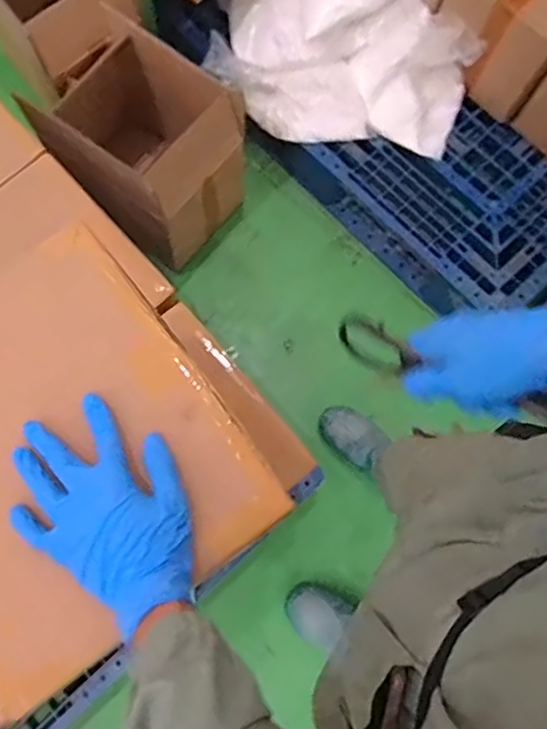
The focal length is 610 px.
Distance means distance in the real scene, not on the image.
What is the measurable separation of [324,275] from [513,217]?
0.42 metres

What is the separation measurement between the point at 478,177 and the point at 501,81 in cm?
19.1

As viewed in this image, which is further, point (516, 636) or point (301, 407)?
point (301, 407)

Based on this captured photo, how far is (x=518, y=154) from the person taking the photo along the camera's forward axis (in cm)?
139.0

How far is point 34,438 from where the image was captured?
0.49 metres

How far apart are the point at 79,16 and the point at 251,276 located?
0.65 m

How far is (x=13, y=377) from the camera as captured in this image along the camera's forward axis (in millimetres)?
607

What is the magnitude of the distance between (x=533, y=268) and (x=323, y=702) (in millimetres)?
1043

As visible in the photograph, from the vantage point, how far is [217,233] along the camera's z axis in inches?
57.38

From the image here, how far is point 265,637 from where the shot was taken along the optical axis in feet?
4.25

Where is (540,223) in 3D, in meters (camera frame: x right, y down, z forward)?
(0.563, -0.299, 1.355)

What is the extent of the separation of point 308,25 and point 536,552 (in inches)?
45.49

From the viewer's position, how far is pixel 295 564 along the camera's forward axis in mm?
1363

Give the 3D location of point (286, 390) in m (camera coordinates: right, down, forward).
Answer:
(0.027, 0.063, 1.445)

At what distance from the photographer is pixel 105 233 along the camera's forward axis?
933 mm

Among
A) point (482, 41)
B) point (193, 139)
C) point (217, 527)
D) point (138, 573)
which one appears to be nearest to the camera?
point (138, 573)

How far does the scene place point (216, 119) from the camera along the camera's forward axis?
1133mm

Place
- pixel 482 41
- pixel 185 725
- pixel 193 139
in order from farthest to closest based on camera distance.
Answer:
1. pixel 482 41
2. pixel 193 139
3. pixel 185 725

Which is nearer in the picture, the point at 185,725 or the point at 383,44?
the point at 185,725

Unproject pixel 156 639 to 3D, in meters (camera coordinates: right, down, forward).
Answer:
(-0.078, 0.182, 0.395)

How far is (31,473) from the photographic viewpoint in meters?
0.48

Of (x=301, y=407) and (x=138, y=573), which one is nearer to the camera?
(x=138, y=573)

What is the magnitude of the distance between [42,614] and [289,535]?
0.90 meters
